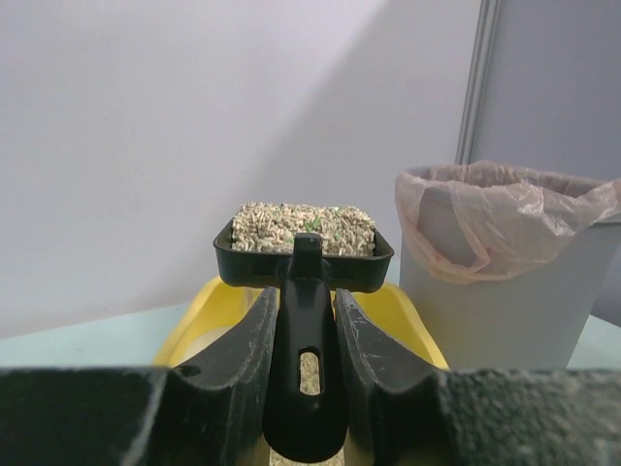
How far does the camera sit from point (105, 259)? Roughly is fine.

60 cm.

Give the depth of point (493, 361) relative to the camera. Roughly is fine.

39 cm.

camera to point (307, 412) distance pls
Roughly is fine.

9 cm.

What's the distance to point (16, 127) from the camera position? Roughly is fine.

49 cm.

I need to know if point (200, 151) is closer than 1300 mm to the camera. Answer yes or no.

Yes.

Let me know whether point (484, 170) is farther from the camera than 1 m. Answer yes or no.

No.

